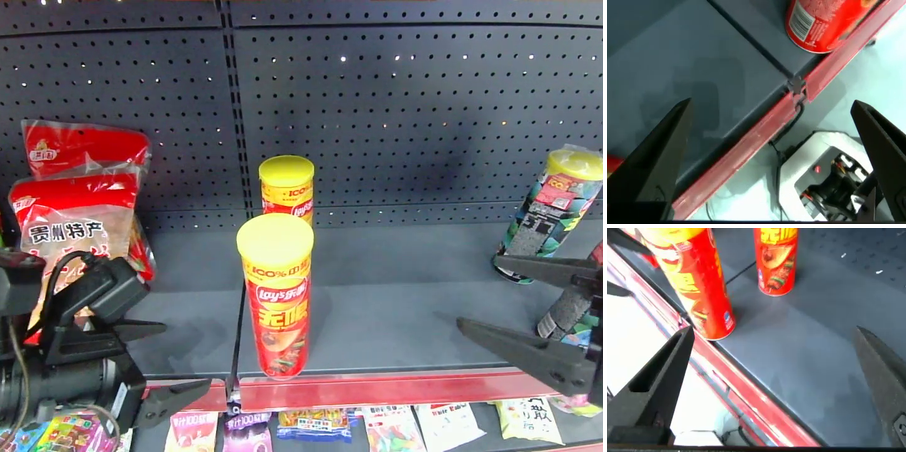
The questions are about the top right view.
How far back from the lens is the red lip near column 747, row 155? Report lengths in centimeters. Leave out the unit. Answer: 21.2
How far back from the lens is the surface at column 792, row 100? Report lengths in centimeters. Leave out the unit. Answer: 21.1
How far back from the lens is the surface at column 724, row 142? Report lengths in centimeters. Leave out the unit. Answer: 18.8
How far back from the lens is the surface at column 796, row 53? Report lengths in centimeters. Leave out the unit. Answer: 20.9
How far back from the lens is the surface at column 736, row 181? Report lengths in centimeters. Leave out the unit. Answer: 104.0
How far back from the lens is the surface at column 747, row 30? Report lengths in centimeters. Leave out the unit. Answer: 21.3
